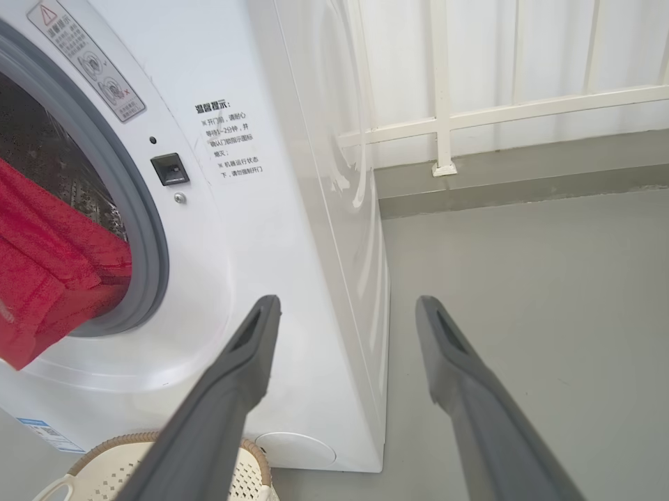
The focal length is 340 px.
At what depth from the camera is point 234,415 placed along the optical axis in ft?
0.229

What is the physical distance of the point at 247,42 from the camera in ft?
0.625

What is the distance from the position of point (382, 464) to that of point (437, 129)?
1002mm

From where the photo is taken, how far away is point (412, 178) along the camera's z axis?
1205 millimetres

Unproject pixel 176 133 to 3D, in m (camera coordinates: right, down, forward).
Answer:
(-0.109, -0.081, 0.242)

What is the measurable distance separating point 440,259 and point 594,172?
1.702 feet

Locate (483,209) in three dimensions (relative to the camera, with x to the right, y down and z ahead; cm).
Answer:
(46.2, -12.7, 106.7)

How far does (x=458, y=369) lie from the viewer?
0.246 ft

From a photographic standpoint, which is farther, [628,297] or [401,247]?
[401,247]

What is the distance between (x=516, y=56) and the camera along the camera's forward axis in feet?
3.285

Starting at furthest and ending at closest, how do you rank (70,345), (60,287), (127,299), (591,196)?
(591,196) → (70,345) → (127,299) → (60,287)

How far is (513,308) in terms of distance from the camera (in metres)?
0.692

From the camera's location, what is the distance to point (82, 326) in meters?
0.384

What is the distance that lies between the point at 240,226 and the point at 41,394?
463 millimetres

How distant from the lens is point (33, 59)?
0.228m

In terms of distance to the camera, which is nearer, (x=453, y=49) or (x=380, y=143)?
(x=453, y=49)

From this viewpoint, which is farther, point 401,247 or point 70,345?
point 401,247

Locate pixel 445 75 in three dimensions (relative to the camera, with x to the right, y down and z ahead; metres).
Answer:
(0.326, -0.513, 1.032)

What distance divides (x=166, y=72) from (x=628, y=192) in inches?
47.32

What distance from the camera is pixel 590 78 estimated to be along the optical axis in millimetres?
988

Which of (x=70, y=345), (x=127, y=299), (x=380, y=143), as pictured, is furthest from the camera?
(x=380, y=143)

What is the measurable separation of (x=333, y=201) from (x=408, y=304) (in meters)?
0.517

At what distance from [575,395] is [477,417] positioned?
23.50 inches
